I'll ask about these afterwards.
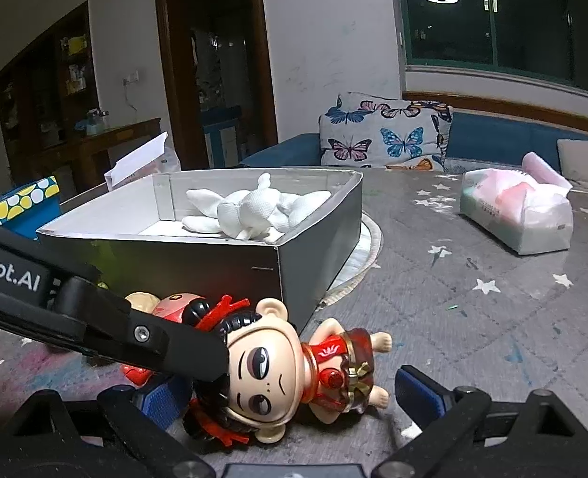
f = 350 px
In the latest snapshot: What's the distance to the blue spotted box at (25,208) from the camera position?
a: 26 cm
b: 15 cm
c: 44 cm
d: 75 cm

c: 44 cm

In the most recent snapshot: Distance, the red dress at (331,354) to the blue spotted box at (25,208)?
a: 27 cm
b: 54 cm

b: 54 cm

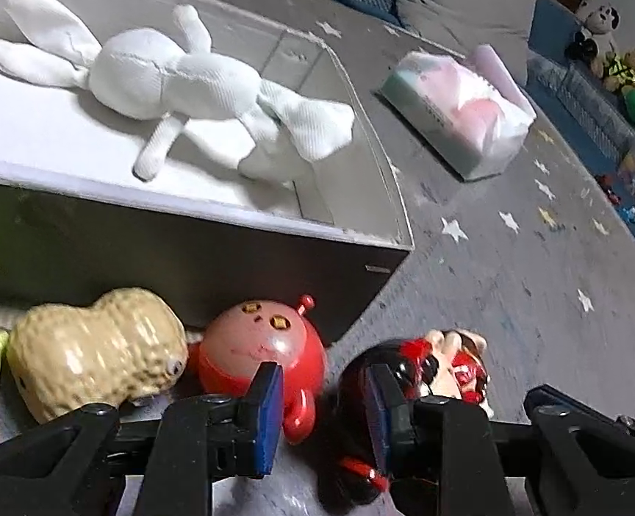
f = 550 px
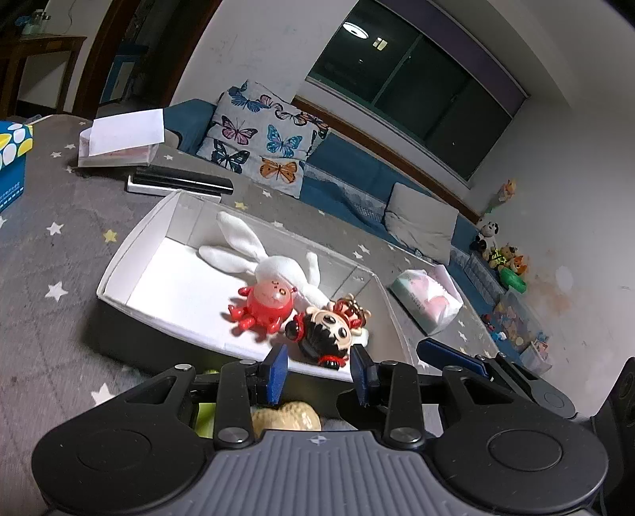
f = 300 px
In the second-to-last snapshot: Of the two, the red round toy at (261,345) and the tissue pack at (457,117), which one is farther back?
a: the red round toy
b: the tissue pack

b: the tissue pack

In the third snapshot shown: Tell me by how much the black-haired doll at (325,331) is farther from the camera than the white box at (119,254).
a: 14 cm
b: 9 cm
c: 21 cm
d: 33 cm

b: 9 cm

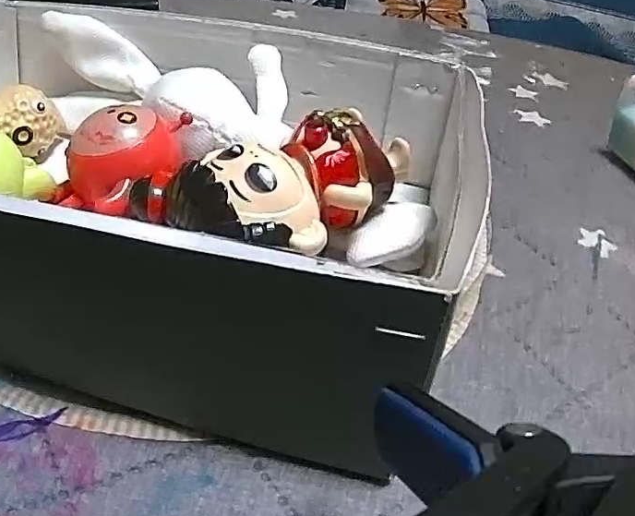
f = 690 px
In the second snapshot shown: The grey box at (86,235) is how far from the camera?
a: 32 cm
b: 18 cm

b: 18 cm

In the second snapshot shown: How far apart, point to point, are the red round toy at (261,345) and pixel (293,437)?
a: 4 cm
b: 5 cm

a: 4 cm

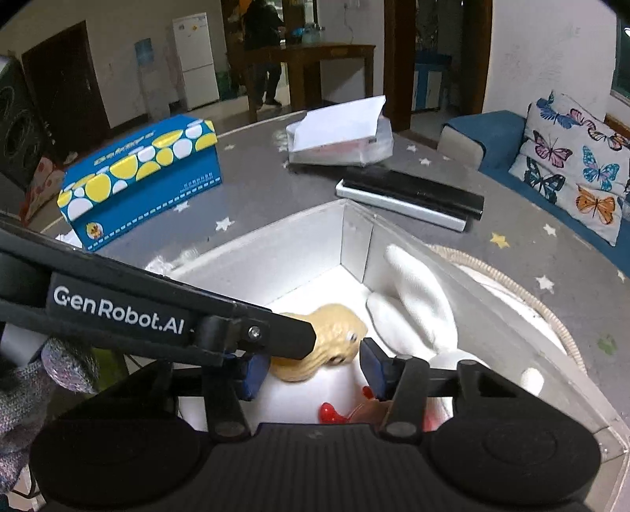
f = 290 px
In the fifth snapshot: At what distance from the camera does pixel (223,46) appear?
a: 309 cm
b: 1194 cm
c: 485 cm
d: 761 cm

a: 309 cm

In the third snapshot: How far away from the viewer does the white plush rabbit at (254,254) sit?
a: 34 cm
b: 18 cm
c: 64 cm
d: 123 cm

a: 34 cm

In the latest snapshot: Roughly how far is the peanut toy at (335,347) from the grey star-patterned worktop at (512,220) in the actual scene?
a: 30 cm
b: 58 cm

a: 30 cm

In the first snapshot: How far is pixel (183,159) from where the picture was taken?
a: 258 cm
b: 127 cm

a: 258 cm

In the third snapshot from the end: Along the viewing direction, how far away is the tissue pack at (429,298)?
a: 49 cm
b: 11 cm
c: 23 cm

a: 49 cm

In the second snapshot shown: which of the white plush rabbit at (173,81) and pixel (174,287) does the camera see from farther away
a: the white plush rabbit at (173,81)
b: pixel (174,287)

a: the white plush rabbit at (173,81)

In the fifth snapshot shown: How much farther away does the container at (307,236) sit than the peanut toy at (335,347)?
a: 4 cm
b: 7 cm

a: 4 cm

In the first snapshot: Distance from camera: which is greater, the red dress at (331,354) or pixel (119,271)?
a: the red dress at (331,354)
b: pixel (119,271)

b: pixel (119,271)

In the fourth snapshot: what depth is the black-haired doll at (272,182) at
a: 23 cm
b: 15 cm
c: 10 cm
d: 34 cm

a: 23 cm

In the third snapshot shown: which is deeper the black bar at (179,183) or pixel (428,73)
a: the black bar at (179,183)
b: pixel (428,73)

b: pixel (428,73)

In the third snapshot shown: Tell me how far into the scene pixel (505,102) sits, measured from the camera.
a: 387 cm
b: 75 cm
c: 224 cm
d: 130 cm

c: 224 cm

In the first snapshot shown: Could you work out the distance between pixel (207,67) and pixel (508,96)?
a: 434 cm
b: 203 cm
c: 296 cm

c: 296 cm

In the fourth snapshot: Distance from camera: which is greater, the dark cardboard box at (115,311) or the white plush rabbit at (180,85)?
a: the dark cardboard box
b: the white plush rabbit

b: the white plush rabbit

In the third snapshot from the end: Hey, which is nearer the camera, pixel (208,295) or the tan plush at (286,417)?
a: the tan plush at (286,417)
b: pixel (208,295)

a: the tan plush at (286,417)

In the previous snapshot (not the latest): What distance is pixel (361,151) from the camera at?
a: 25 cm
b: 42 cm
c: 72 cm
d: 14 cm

a: 25 cm

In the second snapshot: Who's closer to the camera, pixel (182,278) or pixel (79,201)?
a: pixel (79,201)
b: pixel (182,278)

a: pixel (79,201)

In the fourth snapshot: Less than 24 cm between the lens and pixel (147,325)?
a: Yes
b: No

a: Yes

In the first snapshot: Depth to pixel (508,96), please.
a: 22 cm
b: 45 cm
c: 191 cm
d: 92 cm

c: 191 cm

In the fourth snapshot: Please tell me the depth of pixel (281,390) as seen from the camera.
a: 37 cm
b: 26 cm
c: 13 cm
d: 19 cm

d: 19 cm

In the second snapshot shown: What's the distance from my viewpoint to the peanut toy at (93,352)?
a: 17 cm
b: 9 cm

a: 17 cm

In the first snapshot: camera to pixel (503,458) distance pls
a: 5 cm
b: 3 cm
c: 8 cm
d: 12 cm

a: 5 cm

